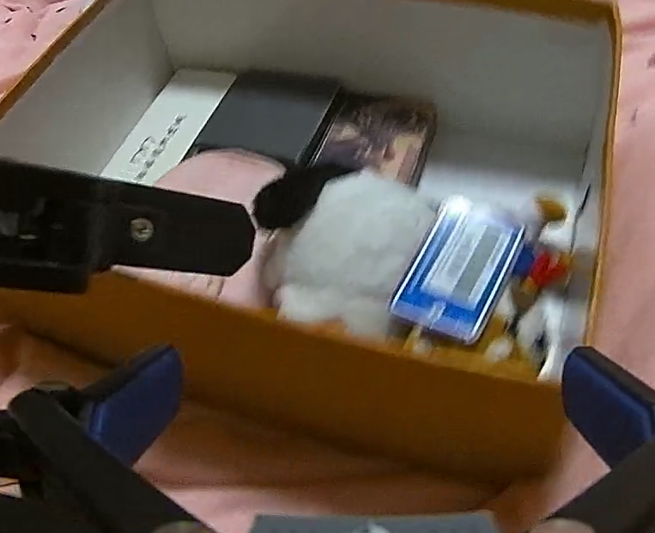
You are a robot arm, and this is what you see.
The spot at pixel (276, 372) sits 0.238 m from the camera.
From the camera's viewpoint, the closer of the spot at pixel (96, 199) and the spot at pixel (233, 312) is the spot at pixel (96, 199).
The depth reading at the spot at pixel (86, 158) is 0.366 m.
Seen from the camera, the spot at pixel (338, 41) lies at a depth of 0.360 m.
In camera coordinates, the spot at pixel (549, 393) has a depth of 0.184 m.
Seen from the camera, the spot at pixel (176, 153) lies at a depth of 0.371 m.
